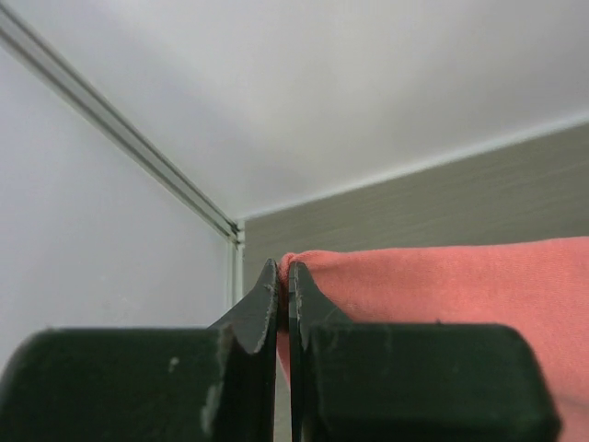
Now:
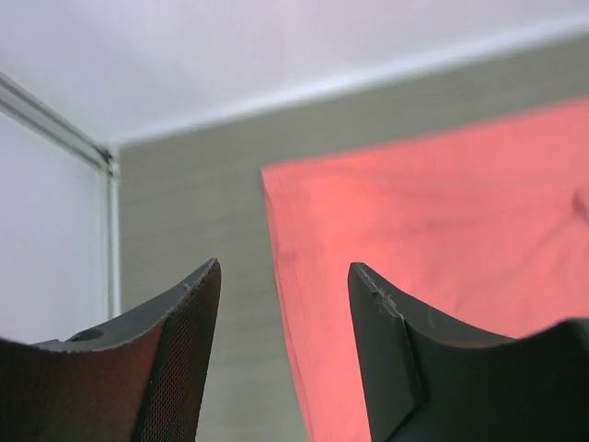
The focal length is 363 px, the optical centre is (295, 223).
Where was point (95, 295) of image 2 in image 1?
hidden
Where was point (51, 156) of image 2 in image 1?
[200, 227]
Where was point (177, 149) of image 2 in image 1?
[288, 221]
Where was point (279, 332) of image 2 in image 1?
hidden
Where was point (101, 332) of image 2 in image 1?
on the gripper
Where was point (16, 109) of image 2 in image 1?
[185, 195]
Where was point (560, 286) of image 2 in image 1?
out of view
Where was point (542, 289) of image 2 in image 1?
out of view
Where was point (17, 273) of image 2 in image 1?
[179, 308]
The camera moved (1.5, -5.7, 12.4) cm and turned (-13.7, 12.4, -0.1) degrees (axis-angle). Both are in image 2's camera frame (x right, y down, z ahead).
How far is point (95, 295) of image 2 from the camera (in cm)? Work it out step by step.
Match in image 1: hidden, so can't triangulate
Depth ≈ 50.4 cm
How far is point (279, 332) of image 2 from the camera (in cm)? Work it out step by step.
Match in image 1: hidden, so can't triangulate
Depth ≈ 44.6 cm
